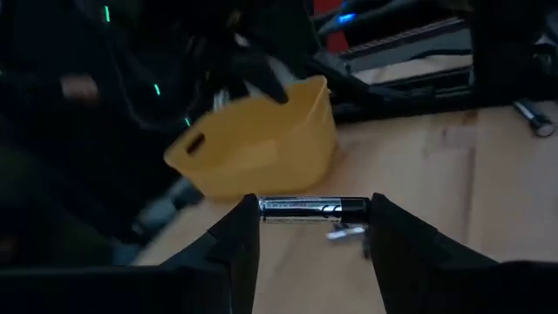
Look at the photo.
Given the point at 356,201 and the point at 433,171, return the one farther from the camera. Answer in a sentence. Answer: The point at 433,171 is further away.
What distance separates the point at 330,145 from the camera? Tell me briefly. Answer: 0.330 meters, roughly.
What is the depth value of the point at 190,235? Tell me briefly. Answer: Approximately 0.341 meters.
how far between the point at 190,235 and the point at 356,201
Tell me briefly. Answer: Best guess: 0.284 meters.
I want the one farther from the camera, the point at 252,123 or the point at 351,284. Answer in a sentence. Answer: The point at 252,123 lies farther out.
